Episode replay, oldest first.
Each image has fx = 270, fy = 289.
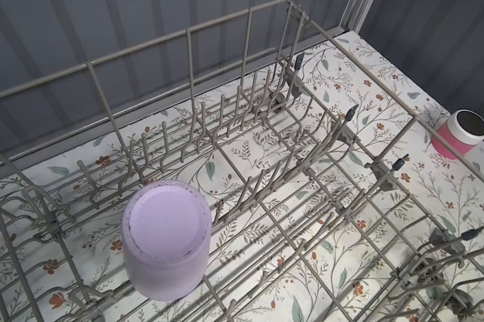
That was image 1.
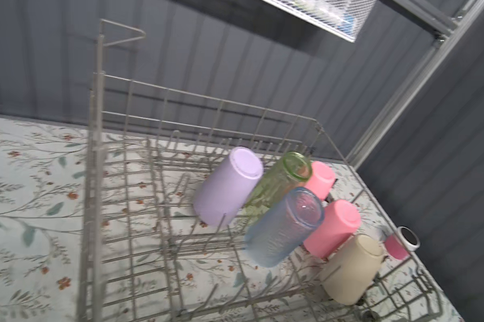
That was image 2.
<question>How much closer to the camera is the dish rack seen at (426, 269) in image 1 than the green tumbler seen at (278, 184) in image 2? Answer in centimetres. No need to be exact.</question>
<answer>14 cm</answer>
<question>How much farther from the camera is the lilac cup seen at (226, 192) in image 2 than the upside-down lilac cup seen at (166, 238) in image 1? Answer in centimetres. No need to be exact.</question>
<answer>25 cm</answer>
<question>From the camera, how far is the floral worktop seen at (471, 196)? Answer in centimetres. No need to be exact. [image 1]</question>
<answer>46 cm</answer>
